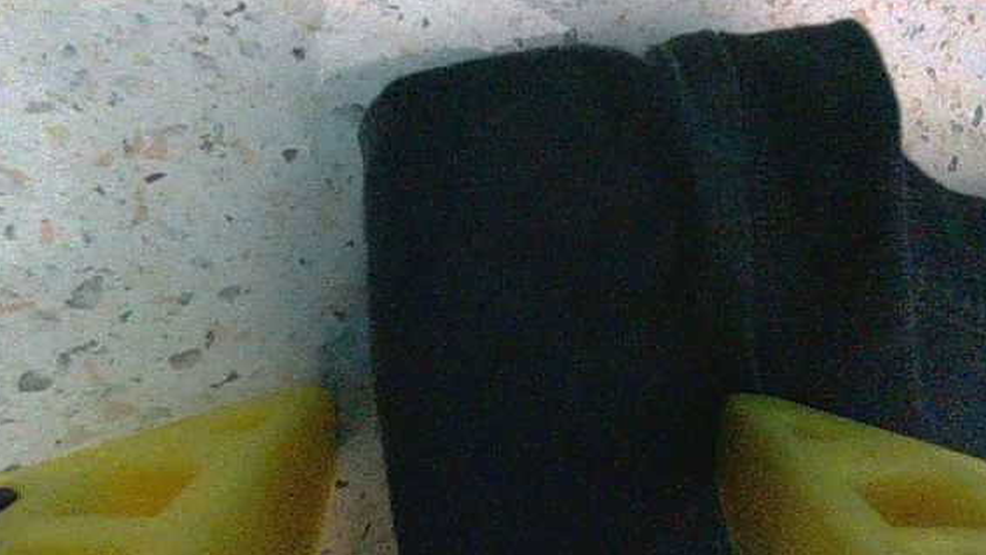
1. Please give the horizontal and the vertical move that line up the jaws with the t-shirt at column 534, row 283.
right 0.0 inches and up 0.8 inches
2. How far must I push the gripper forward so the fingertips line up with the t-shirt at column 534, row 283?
0.2 inches
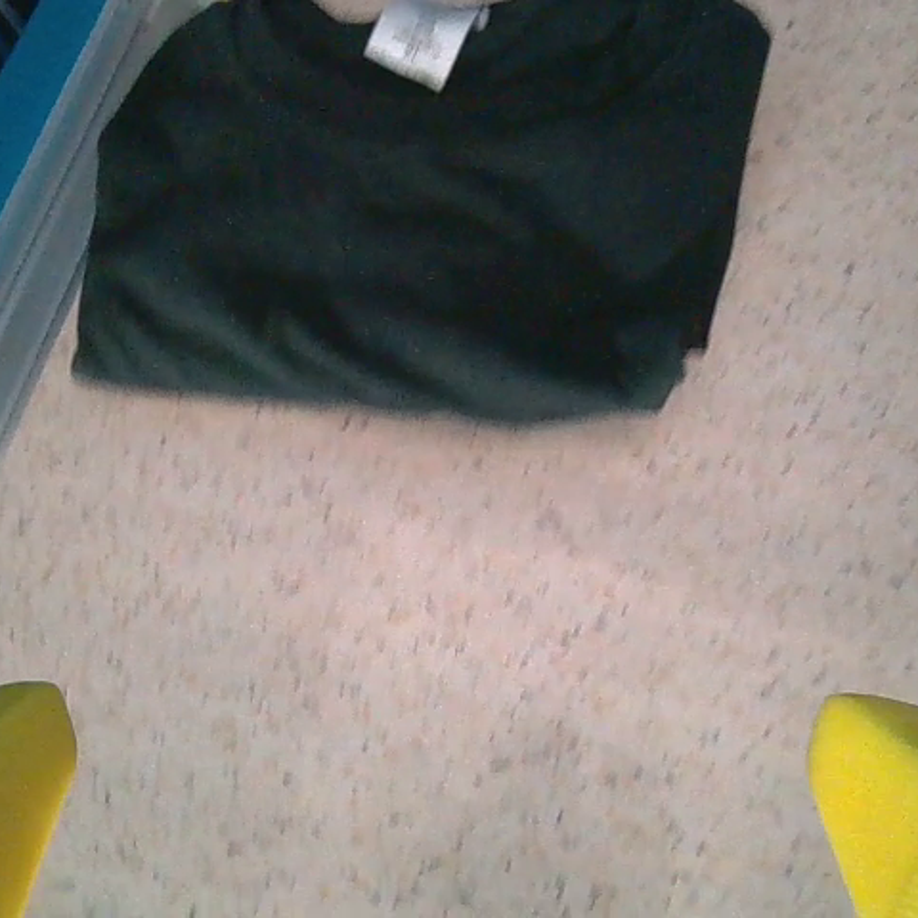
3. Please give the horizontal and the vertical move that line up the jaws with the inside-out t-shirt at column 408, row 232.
left 0.4 inches and up 1.0 inches
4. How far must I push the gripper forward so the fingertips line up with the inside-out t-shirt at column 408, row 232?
7.8 inches
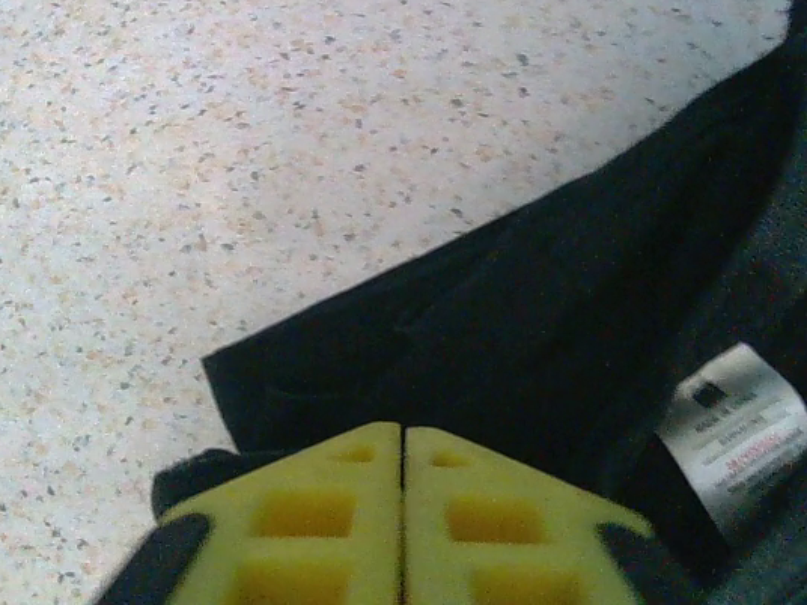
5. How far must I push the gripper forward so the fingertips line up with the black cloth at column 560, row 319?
2.3 inches
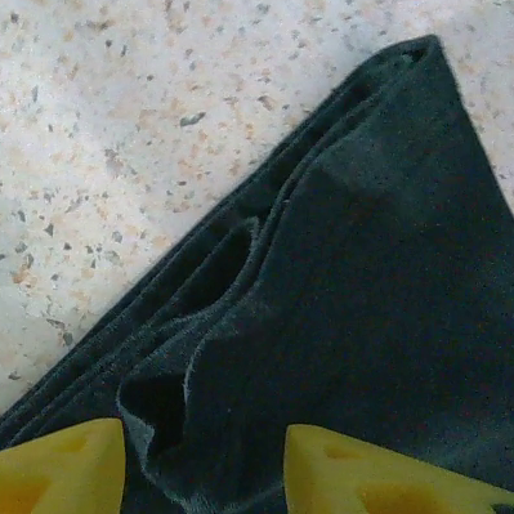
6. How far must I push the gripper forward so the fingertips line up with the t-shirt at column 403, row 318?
3.1 inches
